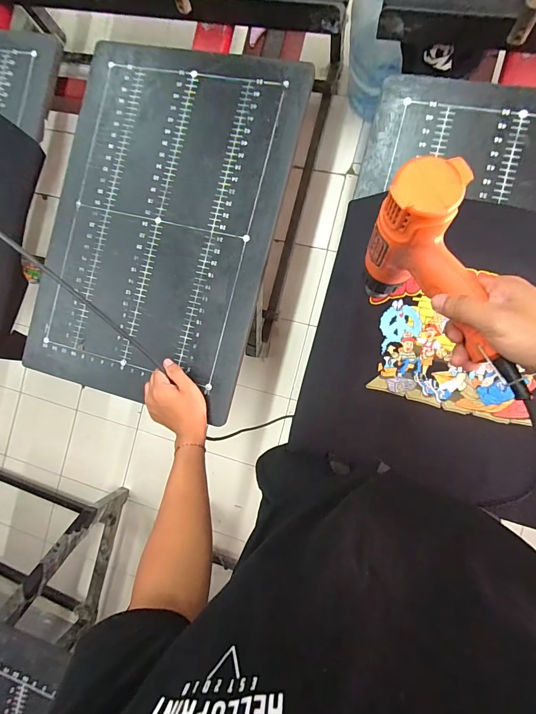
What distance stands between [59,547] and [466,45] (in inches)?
68.41

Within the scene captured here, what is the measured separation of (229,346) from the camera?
0.568 m

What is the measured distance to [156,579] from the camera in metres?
0.379

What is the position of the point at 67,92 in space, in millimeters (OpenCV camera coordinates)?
(-399, -526, 691)

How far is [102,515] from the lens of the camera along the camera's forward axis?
1458mm

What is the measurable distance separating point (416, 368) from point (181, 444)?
365 millimetres

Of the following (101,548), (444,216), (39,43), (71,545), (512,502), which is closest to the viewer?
(444,216)

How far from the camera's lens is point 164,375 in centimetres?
53.7

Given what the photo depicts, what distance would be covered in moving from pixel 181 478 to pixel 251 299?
0.940ft

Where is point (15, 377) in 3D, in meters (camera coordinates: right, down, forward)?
(-1.278, 0.102, 1.760)

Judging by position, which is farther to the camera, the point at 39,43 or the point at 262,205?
the point at 39,43

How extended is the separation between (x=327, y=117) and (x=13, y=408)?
201.8 cm

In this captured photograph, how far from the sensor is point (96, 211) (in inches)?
24.20

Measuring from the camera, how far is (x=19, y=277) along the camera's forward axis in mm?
702

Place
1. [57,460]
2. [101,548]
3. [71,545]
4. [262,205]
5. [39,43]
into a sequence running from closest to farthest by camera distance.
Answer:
[262,205] < [39,43] < [71,545] < [101,548] < [57,460]

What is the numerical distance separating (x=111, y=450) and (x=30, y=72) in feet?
4.676

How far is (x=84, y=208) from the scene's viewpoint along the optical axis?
61.5 cm

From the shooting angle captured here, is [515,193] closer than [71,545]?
Yes

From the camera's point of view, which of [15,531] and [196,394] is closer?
[196,394]

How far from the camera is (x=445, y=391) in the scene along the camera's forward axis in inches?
20.00

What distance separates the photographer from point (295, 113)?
1.856ft

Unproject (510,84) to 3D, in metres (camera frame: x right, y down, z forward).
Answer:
(0.359, -0.404, 0.515)

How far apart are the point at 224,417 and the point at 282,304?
90.9 centimetres
